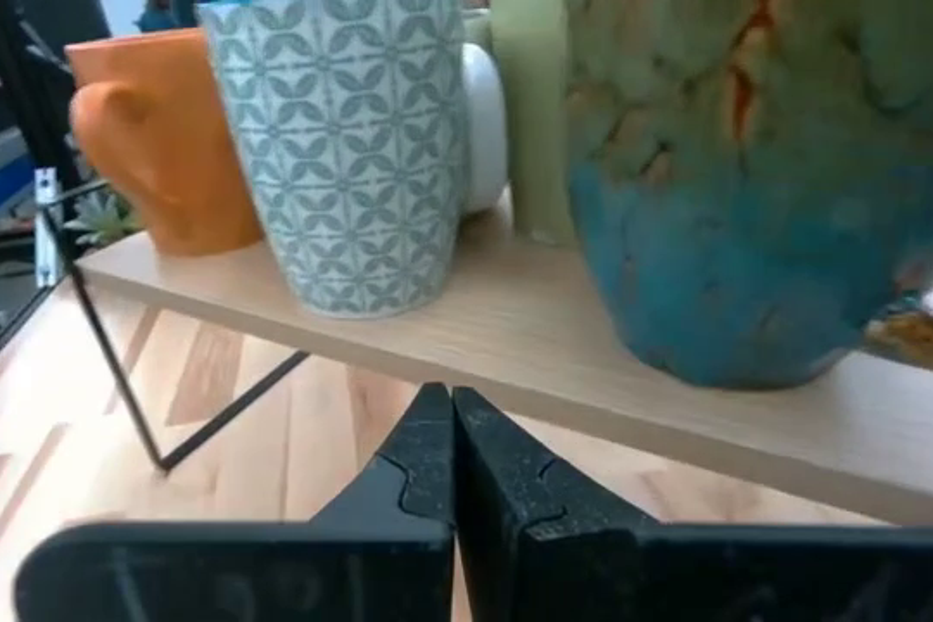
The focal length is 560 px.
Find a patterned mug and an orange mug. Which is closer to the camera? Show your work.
Patterned mug: pixel (339, 76), depth ~ 14.3 cm
Orange mug: pixel (151, 130), depth ~ 21.2 cm
Comparison: 14.3 < 21.2
Answer: patterned mug
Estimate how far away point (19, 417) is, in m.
0.424
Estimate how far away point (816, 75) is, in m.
0.088
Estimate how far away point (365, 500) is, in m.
0.063
